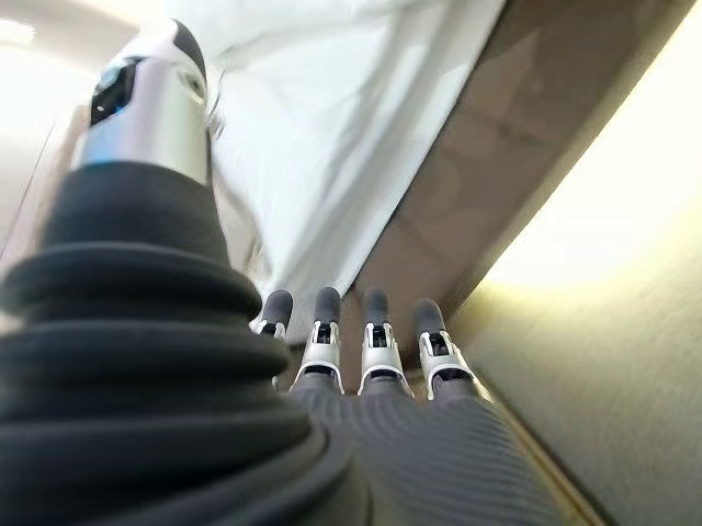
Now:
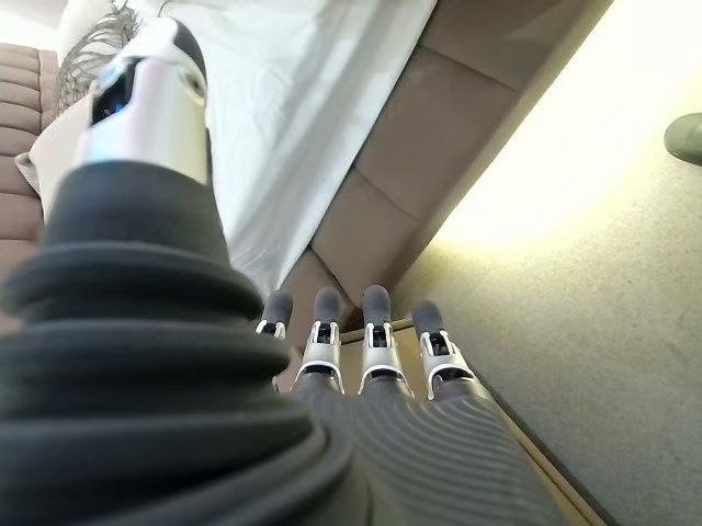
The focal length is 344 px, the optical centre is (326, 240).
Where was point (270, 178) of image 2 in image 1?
[315, 228]
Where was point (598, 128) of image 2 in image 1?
[655, 175]
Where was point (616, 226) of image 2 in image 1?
[684, 278]
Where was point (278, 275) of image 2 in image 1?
hidden
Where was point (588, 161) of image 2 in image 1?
[647, 208]
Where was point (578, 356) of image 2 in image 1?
[649, 419]
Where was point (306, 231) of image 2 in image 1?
[349, 275]
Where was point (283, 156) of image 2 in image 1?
[328, 208]
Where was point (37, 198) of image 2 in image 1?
hidden
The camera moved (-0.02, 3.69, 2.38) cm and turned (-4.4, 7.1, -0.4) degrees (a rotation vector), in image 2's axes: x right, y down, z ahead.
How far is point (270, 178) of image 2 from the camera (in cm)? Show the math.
Match in image 1: (315, 228)
Lens distortion: small
With the camera's turn undone = (315, 228) rotated by (4.4, -7.1, 0.4) degrees = (272, 201)
Disparity in y = 201 - 178 = 23 px
Pixels from centre = 201 - 240 = -39 px
Depth = (focal length * move down - pixels from centre * move ahead) / disparity = (344 * 3.69 - (-39) * 2.38) / 23 = (1269.36 - (-92.82)) / 23 = 1362.18 / 23 = 59.2 cm
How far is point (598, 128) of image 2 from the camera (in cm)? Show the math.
Match in image 1: (655, 175)
Lens distortion: too large to triangulate
Depth by eye ~ 55.0 cm
